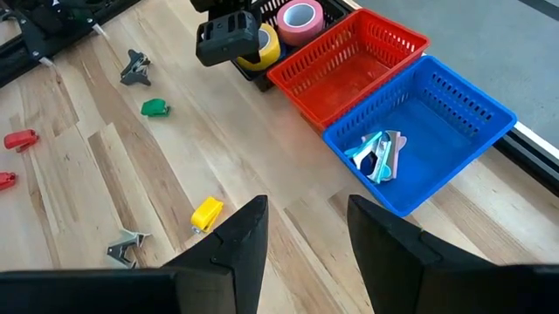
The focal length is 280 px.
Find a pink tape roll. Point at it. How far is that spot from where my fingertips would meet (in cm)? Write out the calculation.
Where the fingertips would meet: pixel (312, 205), depth ≈ 10.9 cm
Pink tape roll: pixel (301, 13), depth ≈ 38.5 cm
Forward = object depth - fingertip depth = 38.5 - 10.9 = 27.6 cm
Right of the fingertips ≈ 1.2 cm
Down from the fingertips ≈ -21.5 cm
Straight-line distance = sqrt(forward^2 + right^2 + down^2) = sqrt(27.6^2 + 1.2^2 + (-21.5)^2) = 35.0 cm
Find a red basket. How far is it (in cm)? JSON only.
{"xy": [341, 68], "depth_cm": 38.8}
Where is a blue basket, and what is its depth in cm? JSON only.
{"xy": [428, 105], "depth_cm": 34.1}
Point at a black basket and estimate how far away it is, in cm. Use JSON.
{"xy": [258, 78], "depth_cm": 36.1}
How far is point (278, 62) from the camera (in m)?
0.36
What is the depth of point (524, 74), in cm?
125.2
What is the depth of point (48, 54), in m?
0.50
